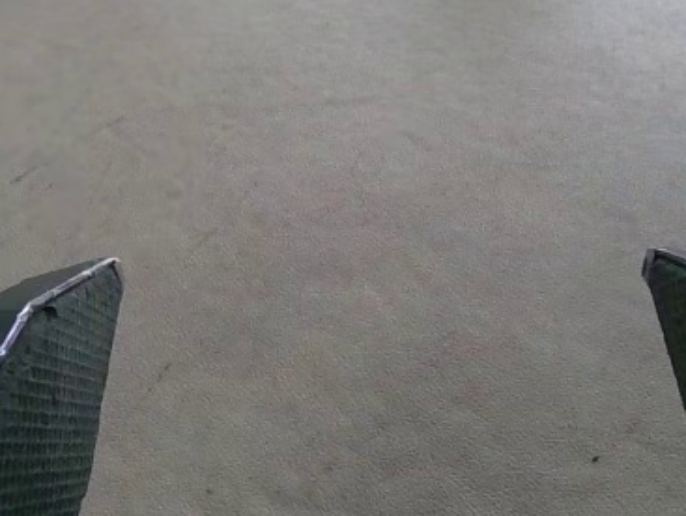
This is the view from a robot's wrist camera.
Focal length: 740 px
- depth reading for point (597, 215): 0.147 meters
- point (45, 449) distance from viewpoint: 0.076 meters
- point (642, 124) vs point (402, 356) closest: Point (402, 356)
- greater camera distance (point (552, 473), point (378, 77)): Point (378, 77)
